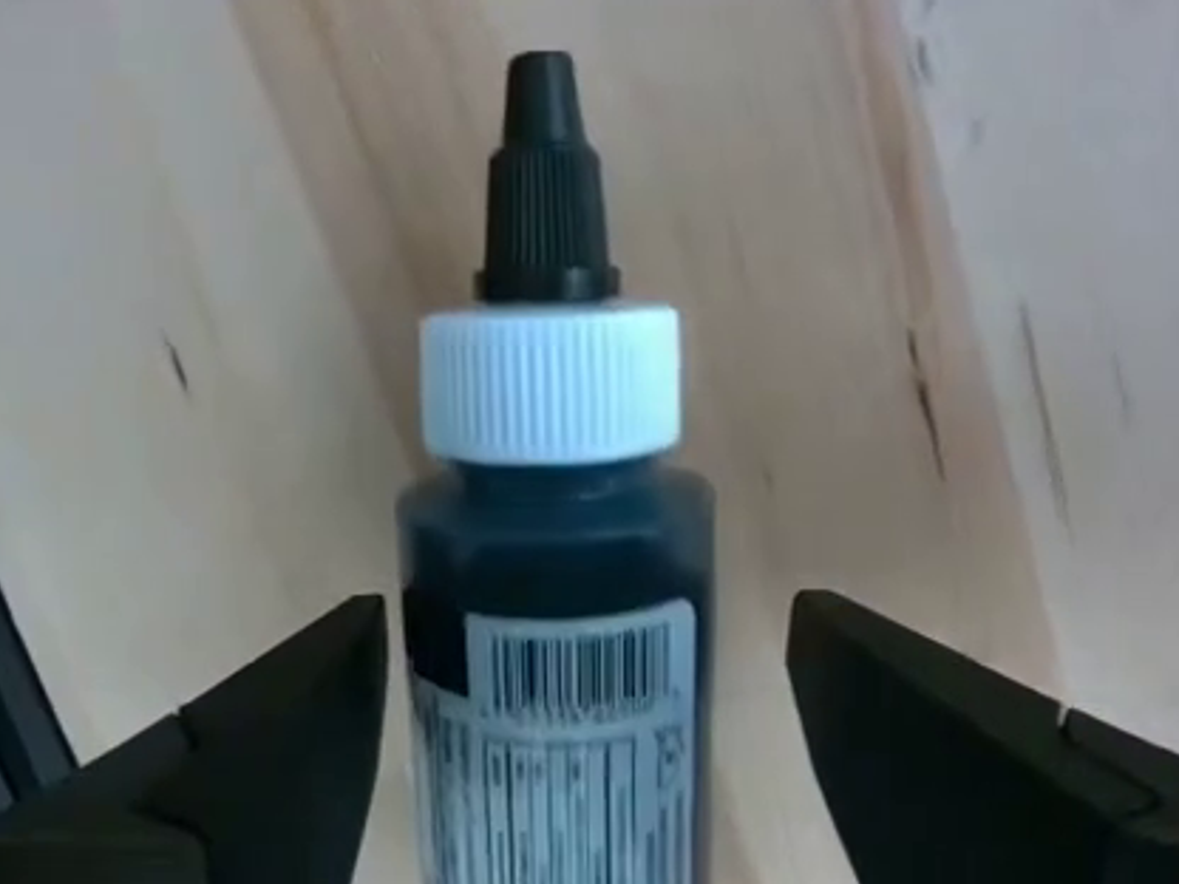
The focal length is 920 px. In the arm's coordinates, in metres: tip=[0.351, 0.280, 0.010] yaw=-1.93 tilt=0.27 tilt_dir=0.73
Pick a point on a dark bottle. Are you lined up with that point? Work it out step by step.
Dark bottle: pixel (551, 749)
Where the gripper would land: (611, 643)
Offset right in the picture ≈ -0.002 m
Offset up in the picture ≈ -0.002 m
Picture right, in the arm's axes = (cos(yaw), sin(yaw)) = (cos(-1.93), sin(-1.93)) = (-0.352, -0.936)
Picture up, in the arm's axes = (-sin(yaw), cos(yaw)) = (0.936, -0.352)
Move = offset right * picture right + offset up * picture up = -0.002 * (-0.352, -0.936) + (-0.002) * (0.936, -0.352) = (-0.001, 0.003) m
Target = tip + move = (0.351, 0.280) + (-0.001, 0.003) = (0.350, 0.283) m
Distance to move = sqrt((-0.001)^2 + 0.003^2) = 0.003 m
Lined up (within 0.02 m)? 0.003 < 0.02, so yes
